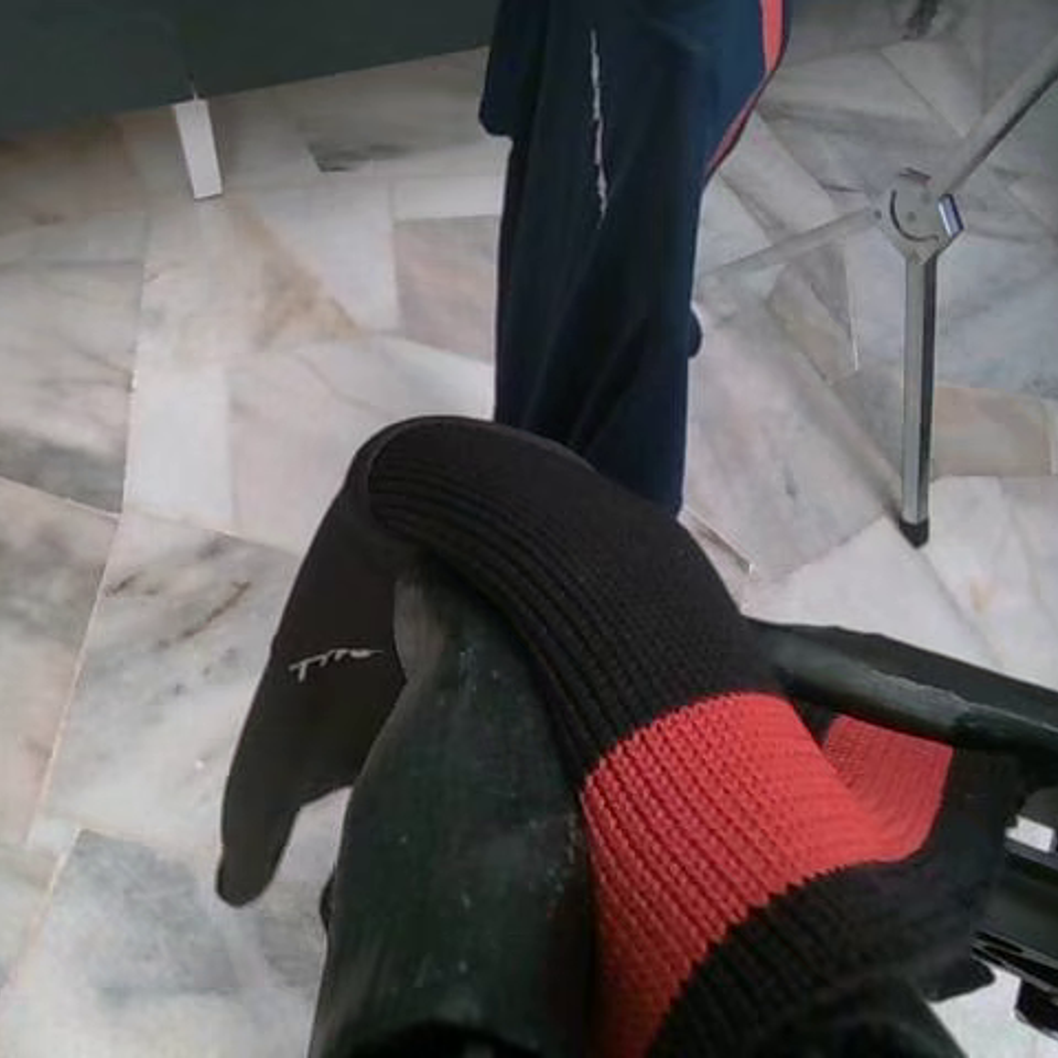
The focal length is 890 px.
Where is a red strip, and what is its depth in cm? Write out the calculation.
Pixel: (719, 810)
Opposite edges: (645, 727), (772, 897)
Span in the image = sqrt((772 - 645)^2 + (897 - 727)^2) = 212 px
Physical span ≈ 1.6 cm
Distance from the camera = focal length * physical span / span in the image = 890 * 1.6 / 212 = 6.7 cm
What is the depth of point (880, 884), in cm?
6.9
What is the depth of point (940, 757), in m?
0.13
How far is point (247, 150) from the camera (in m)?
1.21
